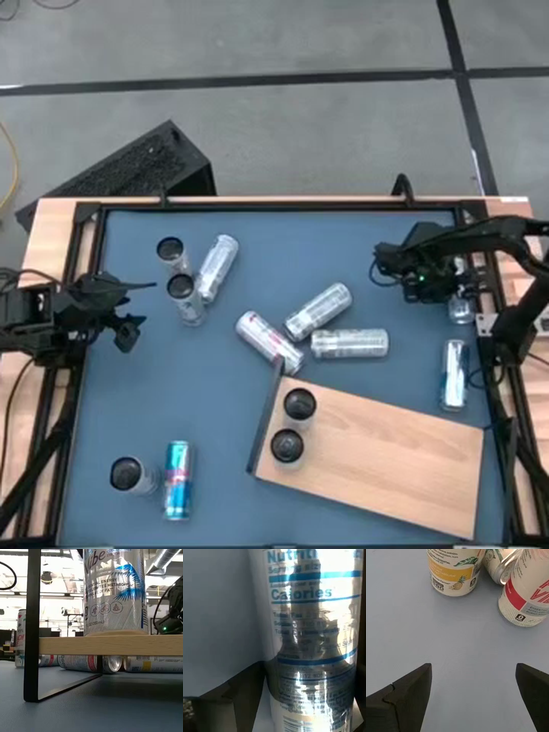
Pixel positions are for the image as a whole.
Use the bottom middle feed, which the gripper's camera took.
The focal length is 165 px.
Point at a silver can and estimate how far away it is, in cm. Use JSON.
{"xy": [312, 625], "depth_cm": 7.0}
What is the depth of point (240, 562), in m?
0.082
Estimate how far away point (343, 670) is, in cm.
7.9
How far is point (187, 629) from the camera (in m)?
0.077
